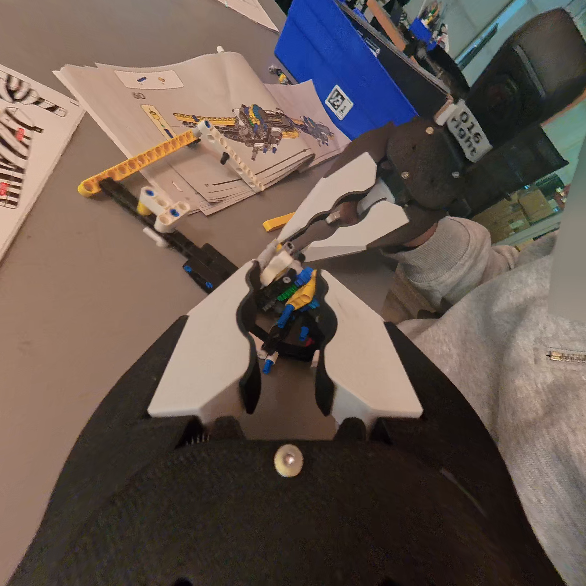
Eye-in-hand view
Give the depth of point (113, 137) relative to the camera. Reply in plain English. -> It's roughly 6.8 in from the lens.
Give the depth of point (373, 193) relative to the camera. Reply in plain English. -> It's roughly 8.5 in from the lens.
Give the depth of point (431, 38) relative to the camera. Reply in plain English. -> It's roughly 65.8 in from the lens.
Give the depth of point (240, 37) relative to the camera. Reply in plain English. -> It's roughly 14.0 in from the lens.
